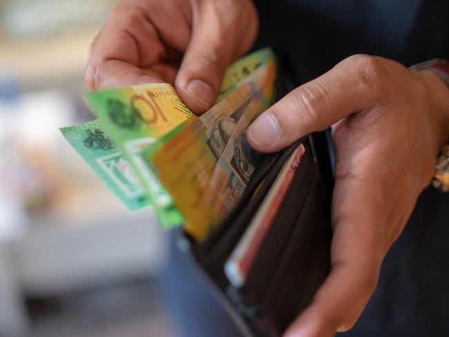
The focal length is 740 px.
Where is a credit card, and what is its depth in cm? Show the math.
Pixel: (260, 222)
Endpoints: (230, 282), (302, 145)
Size in pixels = sqrt((302 - 230)**2 + (282 - 145)**2) = 155 px
Actual size ~ 7.8 cm
Distance = focal length * actual size / size in pixels = 740 * 7.8 / 155 = 37.2 cm
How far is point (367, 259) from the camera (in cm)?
40.9
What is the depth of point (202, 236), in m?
0.378
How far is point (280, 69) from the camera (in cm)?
54.2
